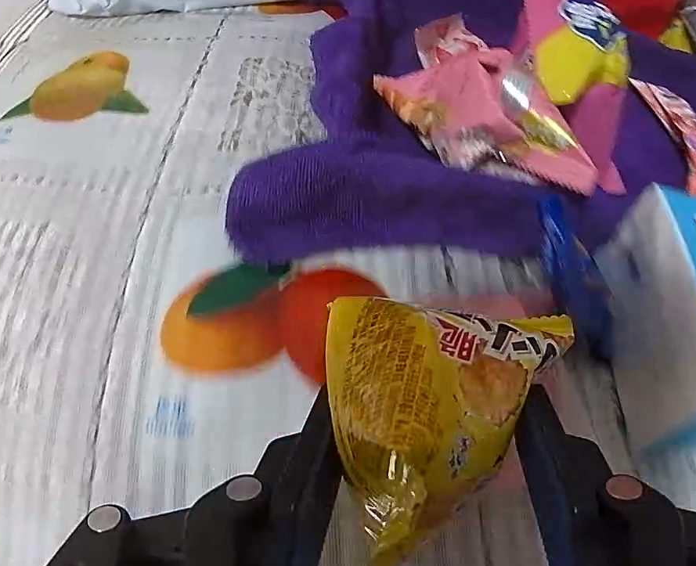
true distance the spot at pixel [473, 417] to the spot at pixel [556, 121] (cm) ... 11.2
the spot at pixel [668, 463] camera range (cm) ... 14.8
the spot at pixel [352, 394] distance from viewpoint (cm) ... 9.4
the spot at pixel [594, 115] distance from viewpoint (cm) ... 19.6
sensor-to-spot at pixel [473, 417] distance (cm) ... 9.2
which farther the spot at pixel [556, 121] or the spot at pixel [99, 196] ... spot at pixel [99, 196]
